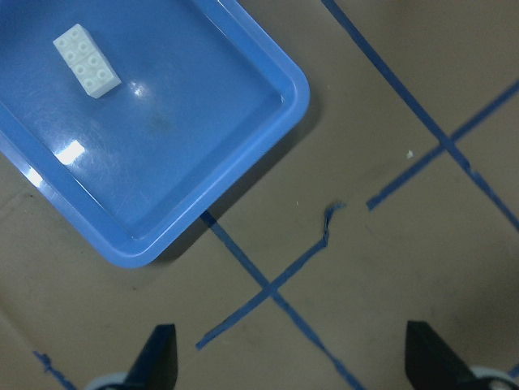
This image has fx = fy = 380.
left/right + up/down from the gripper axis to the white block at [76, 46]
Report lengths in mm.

196 mm to the left; 180 mm up.

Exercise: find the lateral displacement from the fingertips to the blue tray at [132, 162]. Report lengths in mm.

148 mm to the left.

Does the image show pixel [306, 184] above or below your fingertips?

Above.

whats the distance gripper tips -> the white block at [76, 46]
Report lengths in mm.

354 mm.

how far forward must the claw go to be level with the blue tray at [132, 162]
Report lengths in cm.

24.4 cm.

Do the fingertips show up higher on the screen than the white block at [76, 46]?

No.

